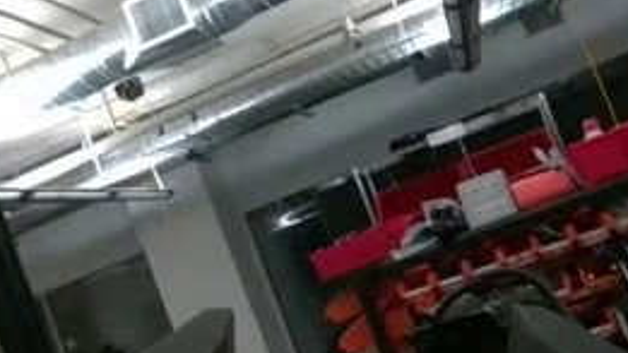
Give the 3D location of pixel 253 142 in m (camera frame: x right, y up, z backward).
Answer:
(-0.443, 0.241, -5.661)

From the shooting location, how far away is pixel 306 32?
17.467ft

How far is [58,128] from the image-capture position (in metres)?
5.223

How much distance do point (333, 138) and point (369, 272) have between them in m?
3.096

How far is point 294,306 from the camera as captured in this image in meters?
5.486

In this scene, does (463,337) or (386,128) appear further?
(386,128)

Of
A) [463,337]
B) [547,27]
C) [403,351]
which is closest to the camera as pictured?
[463,337]

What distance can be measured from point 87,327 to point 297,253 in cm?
156.3

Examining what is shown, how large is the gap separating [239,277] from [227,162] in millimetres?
845

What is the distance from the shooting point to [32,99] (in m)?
4.529

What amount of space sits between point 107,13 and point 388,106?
6.772 ft

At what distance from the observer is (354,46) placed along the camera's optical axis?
5271mm

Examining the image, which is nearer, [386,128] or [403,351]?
[403,351]

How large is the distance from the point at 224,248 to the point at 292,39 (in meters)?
1.545

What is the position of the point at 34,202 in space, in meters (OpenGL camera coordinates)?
(-1.932, -0.184, -5.307)

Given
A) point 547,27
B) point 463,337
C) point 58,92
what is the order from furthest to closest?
1. point 547,27
2. point 58,92
3. point 463,337

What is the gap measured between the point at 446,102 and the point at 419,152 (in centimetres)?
56.7

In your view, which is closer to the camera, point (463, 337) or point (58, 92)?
point (463, 337)

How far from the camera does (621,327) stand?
2.169m

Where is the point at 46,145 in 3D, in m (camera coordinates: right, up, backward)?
(-1.825, 0.211, -5.254)

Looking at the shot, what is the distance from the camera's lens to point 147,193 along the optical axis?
5.636 m

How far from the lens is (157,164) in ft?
18.542

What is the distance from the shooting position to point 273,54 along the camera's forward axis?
539.6 centimetres
